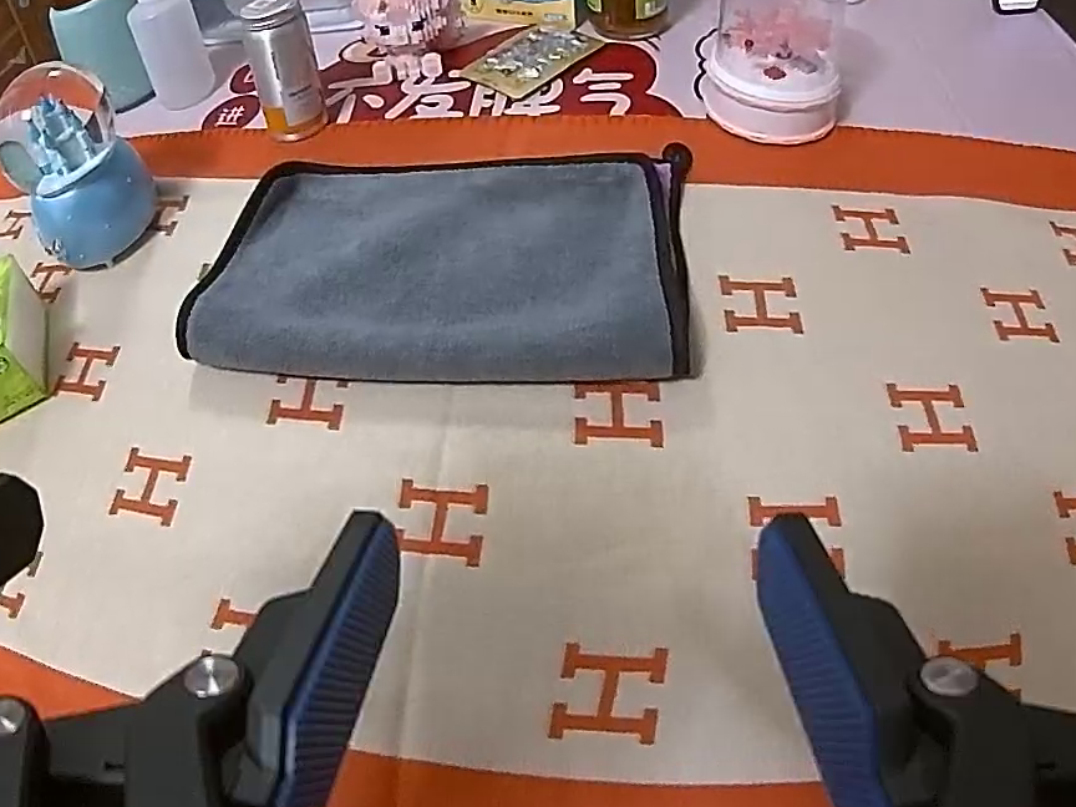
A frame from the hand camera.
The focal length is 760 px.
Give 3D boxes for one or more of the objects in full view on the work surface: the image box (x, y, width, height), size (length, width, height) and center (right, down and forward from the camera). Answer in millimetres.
- gray towel: [177, 146, 513, 236], [292, 179, 30], [-60, -89, 453] mm

